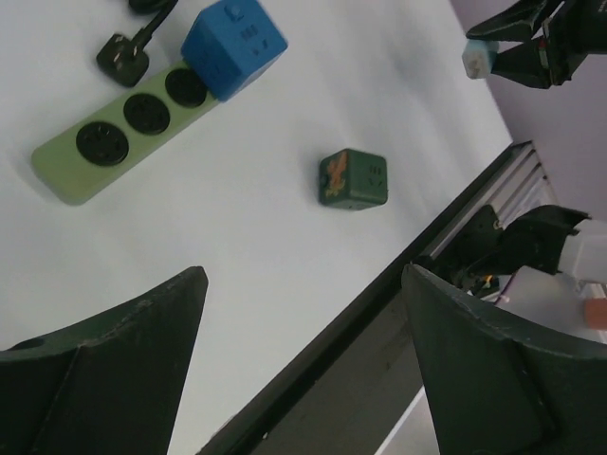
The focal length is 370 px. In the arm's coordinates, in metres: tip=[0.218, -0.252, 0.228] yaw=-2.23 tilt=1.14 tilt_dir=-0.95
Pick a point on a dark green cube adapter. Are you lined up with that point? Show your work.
Dark green cube adapter: pixel (353, 174)
Going straight down, the gripper lands at: (178, 287)
Gap right in the image ~ 0.159 m
Gap up in the image ~ 0.117 m
Image right, in the arm's axes = (cos(yaw), sin(yaw)) = (cos(-2.23), sin(-2.23)) = (-0.612, -0.790)
Image up, in the arm's axes = (-sin(yaw), cos(yaw)) = (0.790, -0.612)
Move = gap right * image right + gap up * image up = 0.159 * (-0.612, -0.790) + 0.117 * (0.790, -0.612) = (-0.005, -0.197) m
New position = tip + move = (0.218, -0.252) + (-0.005, -0.197) = (0.213, -0.449) m
Length of the move = sqrt((-0.005)**2 + (-0.197)**2) = 0.197 m
Lined up (within 0.02 m)? 0.197 >= 0.02, so no
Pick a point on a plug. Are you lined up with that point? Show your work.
Plug: pixel (120, 59)
Going straight down, the gripper lands at: (178, 287)
Gap right in the image ~ -0.065 m
Gap up in the image ~ 0.191 m
Image right, in the arm's axes = (cos(yaw), sin(yaw)) = (cos(-2.23), sin(-2.23)) = (-0.612, -0.790)
Image up, in the arm's axes = (-sin(yaw), cos(yaw)) = (0.790, -0.612)
Move = gap right * image right + gap up * image up = -0.065 * (-0.612, -0.790) + 0.191 * (0.790, -0.612) = (0.191, -0.066) m
New position = tip + move = (0.218, -0.252) + (0.191, -0.066) = (0.409, -0.318) m
Length of the move = sqrt(0.191**2 + (-0.066)**2) = 0.202 m
Lined up (within 0.02 m)? 0.202 >= 0.02, so no
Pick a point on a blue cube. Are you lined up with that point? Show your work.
Blue cube: pixel (234, 42)
Going straight down, the gripper lands at: (178, 287)
Gap right in the image ~ 0.012 m
Gap up in the image ~ 0.193 m
Image right, in the arm's axes = (cos(yaw), sin(yaw)) = (cos(-2.23), sin(-2.23)) = (-0.612, -0.790)
Image up, in the arm's axes = (-sin(yaw), cos(yaw)) = (0.790, -0.612)
Move = gap right * image right + gap up * image up = 0.012 * (-0.612, -0.790) + 0.193 * (0.790, -0.612) = (0.145, -0.128) m
New position = tip + move = (0.218, -0.252) + (0.145, -0.128) = (0.363, -0.380) m
Length of the move = sqrt(0.145**2 + (-0.128)**2) = 0.193 m
Lined up (within 0.02 m)? 0.193 >= 0.02, so no
